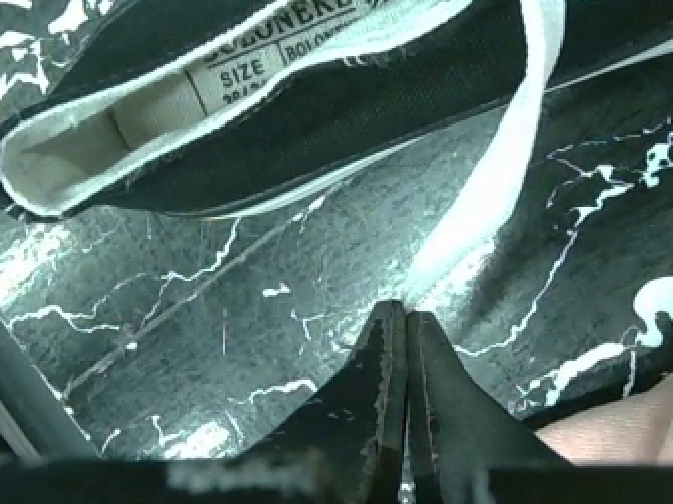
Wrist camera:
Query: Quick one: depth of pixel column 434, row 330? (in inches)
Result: 5.1 in
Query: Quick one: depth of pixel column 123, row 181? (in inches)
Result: 6.5 in
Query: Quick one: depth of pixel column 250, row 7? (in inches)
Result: 6.0 in
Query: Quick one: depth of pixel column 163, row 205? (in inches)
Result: 7.5 in
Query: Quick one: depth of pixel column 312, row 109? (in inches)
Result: 6.4 in
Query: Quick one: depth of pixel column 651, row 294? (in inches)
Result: 7.5 in
